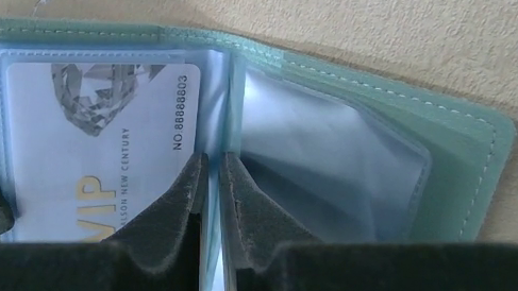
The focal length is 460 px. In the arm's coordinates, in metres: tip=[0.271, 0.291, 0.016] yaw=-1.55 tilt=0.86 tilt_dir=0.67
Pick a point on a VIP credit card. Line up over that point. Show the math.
VIP credit card: at (101, 117)
Going straight down, the gripper lands at: (225, 155)
Offset right in the picture ≈ -0.020 m
Offset up in the picture ≈ 0.017 m
Picture right, in the arm's axes = (cos(yaw), sin(yaw)) = (cos(-1.55), sin(-1.55)) = (0.021, -1.000)
Picture up, in the arm's axes = (-sin(yaw), cos(yaw)) = (1.000, 0.021)
Move = offset right × picture right + offset up × picture up = -0.020 × (0.021, -1.000) + 0.017 × (1.000, 0.021) = (0.017, 0.020) m
New position = tip + move = (0.271, 0.291) + (0.017, 0.020) = (0.288, 0.311) m
Distance to move = √(0.017² + 0.020²) = 0.026 m
Lined up already (within 0.02 m)? 0.026 ≥ 0.02, so no
